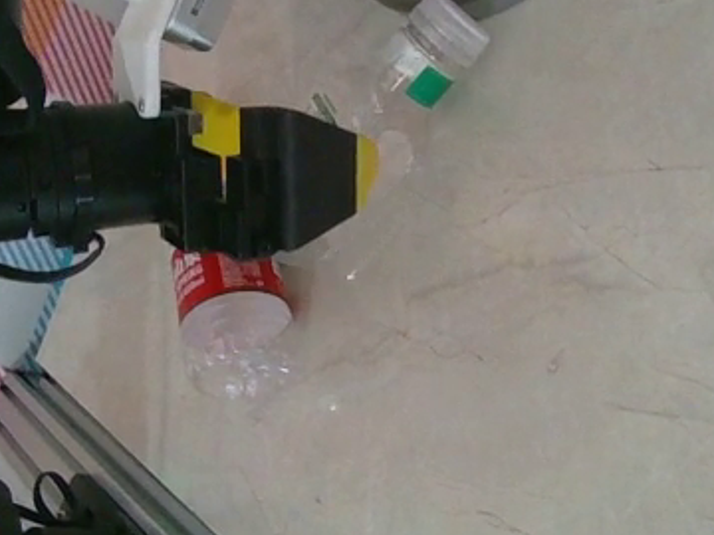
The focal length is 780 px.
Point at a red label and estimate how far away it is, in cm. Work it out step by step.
Location: (201, 276)
Edge pixels: (174, 285), (274, 265)
Apparent size = sqrt((274 - 174)**2 + (285 - 265)**2) = 102 px
Physical size ~ 5.7 cm
Distance from the camera = focal length * physical size / apparent size = 780 * 5.7 / 102 = 43.6 cm
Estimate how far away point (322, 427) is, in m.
0.419
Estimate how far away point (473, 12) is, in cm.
42.0
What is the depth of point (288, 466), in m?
0.428
